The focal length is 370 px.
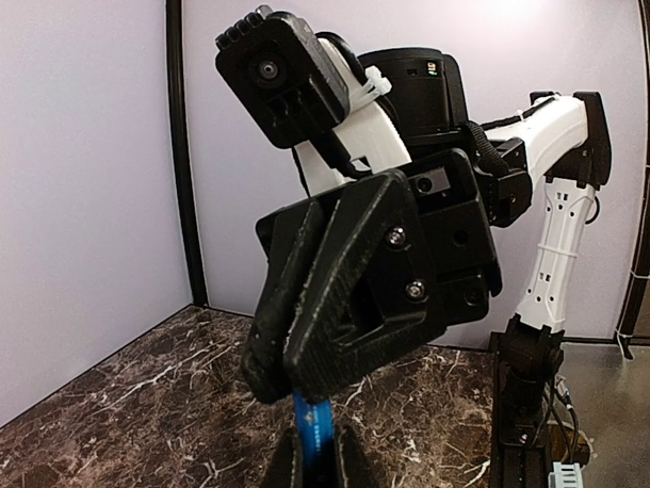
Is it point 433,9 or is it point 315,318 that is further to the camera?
point 433,9

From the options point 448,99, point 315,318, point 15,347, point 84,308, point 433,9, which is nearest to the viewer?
point 315,318

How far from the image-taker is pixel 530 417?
42.9 centimetres

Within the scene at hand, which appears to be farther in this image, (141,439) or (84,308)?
(84,308)

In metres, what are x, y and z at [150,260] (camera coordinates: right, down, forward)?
(-0.412, 0.039, 0.799)

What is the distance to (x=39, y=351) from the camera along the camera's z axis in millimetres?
512

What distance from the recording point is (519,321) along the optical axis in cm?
43.4

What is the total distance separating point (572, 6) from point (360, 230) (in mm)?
730

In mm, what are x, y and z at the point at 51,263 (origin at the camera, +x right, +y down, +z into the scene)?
(-507, 36, 546)

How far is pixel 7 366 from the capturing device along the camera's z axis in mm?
444

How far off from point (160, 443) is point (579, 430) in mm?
602

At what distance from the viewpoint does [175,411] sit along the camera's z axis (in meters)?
0.500

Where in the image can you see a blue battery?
(313,425)

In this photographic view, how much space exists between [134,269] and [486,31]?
0.881 meters

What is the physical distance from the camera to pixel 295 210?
5.59 inches

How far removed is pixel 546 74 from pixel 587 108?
11.11 inches

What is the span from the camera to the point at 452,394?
0.523 metres

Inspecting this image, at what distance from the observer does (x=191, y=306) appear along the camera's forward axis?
2.884 ft
